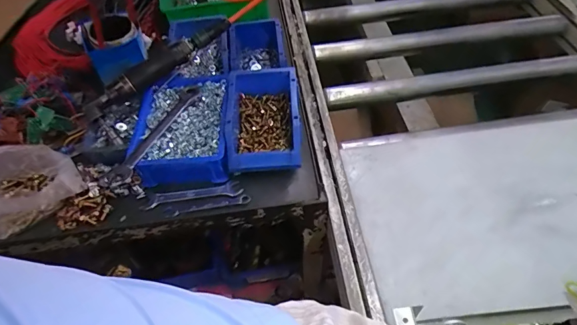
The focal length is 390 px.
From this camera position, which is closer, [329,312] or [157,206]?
[329,312]

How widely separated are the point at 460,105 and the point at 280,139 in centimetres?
79.0

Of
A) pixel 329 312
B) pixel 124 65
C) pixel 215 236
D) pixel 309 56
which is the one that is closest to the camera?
pixel 329 312

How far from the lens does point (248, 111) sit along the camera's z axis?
25.98 inches

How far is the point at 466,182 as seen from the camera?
0.591 m

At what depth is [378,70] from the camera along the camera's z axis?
1.125m

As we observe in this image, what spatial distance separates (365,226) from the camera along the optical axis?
22.16 inches

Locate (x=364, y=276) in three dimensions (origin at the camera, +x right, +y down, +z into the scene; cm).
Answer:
(10.1, 15.2, 52.0)

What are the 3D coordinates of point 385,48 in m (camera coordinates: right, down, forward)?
(0.216, -0.254, 0.865)

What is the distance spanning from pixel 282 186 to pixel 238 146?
94 millimetres

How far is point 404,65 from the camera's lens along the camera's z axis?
1068 millimetres

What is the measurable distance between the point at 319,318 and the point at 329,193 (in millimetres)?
346

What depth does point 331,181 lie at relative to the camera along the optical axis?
0.618 meters

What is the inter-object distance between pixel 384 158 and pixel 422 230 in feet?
0.463

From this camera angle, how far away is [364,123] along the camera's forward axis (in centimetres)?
124.7

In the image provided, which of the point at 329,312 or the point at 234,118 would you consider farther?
the point at 234,118

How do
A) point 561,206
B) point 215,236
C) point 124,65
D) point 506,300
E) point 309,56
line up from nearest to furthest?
point 506,300 → point 561,206 → point 124,65 → point 309,56 → point 215,236

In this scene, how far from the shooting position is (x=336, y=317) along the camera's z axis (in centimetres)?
27.1

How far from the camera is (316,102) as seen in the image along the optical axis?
72.9cm

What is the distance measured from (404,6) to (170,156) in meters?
0.739

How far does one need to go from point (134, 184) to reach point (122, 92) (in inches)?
6.22

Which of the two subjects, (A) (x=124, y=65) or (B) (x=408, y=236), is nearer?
(B) (x=408, y=236)

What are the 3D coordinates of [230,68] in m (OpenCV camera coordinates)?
(-0.099, -0.161, 0.669)
